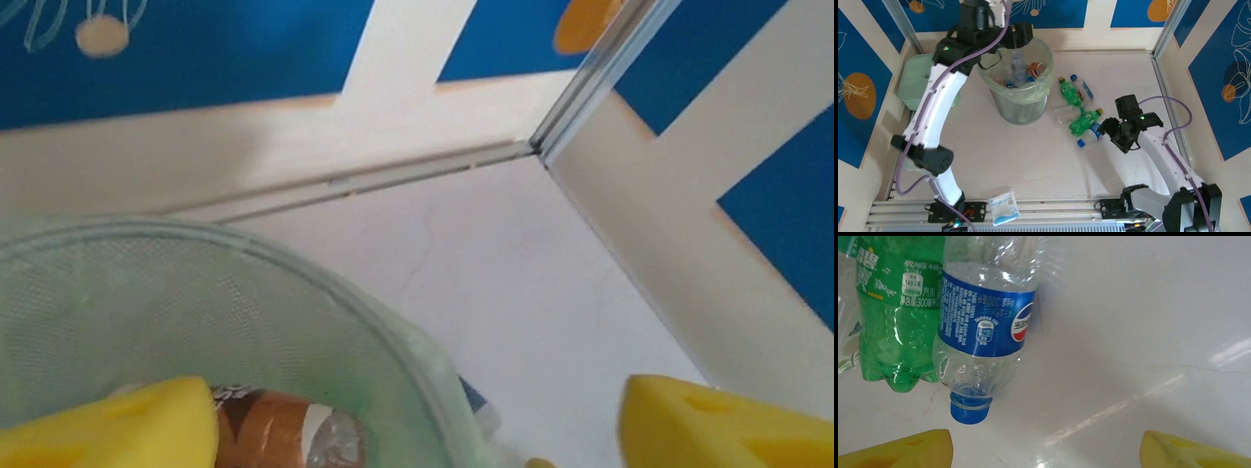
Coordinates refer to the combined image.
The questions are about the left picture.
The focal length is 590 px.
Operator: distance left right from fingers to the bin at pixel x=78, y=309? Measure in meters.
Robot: 0.163 meters to the left
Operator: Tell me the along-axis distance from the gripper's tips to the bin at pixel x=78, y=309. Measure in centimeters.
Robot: approximately 16.0 centimeters
